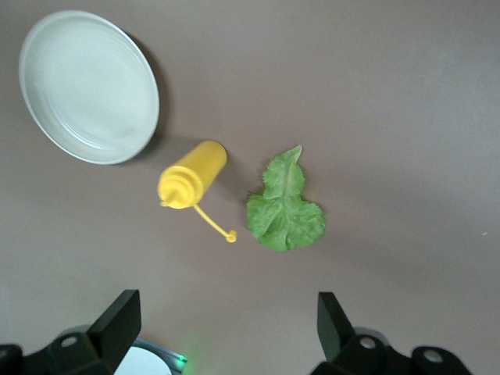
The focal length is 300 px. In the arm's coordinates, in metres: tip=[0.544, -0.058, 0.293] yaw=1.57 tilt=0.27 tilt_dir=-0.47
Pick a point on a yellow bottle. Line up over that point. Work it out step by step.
Yellow bottle: at (191, 174)
Going straight down, the gripper lands at: (267, 158)
Gap right in the image ~ -0.071 m
Gap up in the image ~ 0.016 m (as if seen from straight overhead; perspective puts the point's pixel below the landing spot)
Image right, in the arm's axes = (cos(yaw), sin(yaw)) = (cos(1.57), sin(1.57)) = (0.001, 1.000)
Image up, in the arm's axes = (-sin(yaw), cos(yaw)) = (-1.000, 0.001)
Move = gap right * image right + gap up * image up = -0.071 * (0.001, 1.000) + 0.016 * (-1.000, 0.001) = (-0.016, -0.071) m
Target = tip + move = (0.544, -0.058) + (-0.016, -0.071) = (0.528, -0.129) m
Length of the move = sqrt((-0.016)**2 + (-0.071)**2) = 0.073 m
Lined up to begin with (within 0.02 m)? 0.073 >= 0.02, so no
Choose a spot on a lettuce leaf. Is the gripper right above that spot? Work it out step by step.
Lettuce leaf: at (284, 205)
Going straight down, the gripper lands at: (267, 158)
Gap right in the image ~ 0.026 m
Gap up in the image ~ -0.066 m
Image right, in the arm's axes = (cos(yaw), sin(yaw)) = (cos(1.57), sin(1.57)) = (0.001, 1.000)
Image up, in the arm's axes = (-sin(yaw), cos(yaw)) = (-1.000, 0.001)
Move = gap right * image right + gap up * image up = 0.026 * (0.001, 1.000) + (-0.066) * (-1.000, 0.001) = (0.066, 0.026) m
Target = tip + move = (0.544, -0.058) + (0.066, 0.026) = (0.610, -0.032) m
Length of the move = sqrt(0.066**2 + 0.026**2) = 0.071 m
Lined up (within 0.02 m)? 0.071 >= 0.02, so no
